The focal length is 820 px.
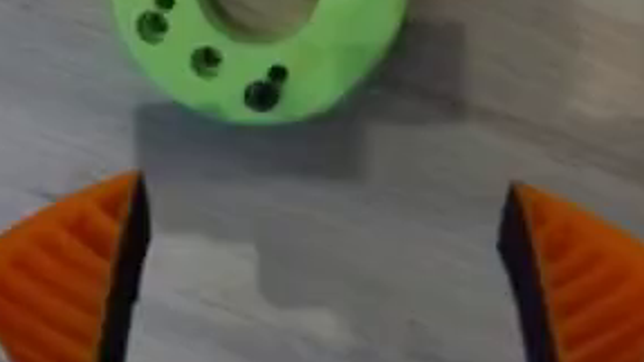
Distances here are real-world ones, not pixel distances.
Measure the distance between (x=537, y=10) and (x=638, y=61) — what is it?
1.48 inches

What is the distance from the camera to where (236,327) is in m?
0.297

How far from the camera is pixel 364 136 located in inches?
10.74

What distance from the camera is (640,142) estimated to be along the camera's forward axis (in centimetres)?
27.4

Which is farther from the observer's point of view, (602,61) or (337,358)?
(337,358)

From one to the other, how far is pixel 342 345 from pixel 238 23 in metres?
0.122

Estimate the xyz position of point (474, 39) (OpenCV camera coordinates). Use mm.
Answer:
(49, -45, 262)

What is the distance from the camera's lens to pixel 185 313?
29.5cm

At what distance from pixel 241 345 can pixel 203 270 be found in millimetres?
32

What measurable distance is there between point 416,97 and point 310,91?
0.133 feet

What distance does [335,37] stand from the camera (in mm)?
242

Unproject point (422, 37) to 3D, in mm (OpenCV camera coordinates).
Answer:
(32, -46, 262)

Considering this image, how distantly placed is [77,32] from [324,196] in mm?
97

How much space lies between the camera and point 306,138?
0.273 metres

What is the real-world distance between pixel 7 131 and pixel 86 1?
0.052m

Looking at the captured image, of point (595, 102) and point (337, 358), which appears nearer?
point (595, 102)

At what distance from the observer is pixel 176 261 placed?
0.945ft

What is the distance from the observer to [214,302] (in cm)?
29.4

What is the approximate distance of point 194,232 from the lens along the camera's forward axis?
0.933ft

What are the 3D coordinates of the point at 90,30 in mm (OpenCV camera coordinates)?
(-74, -48, 261)
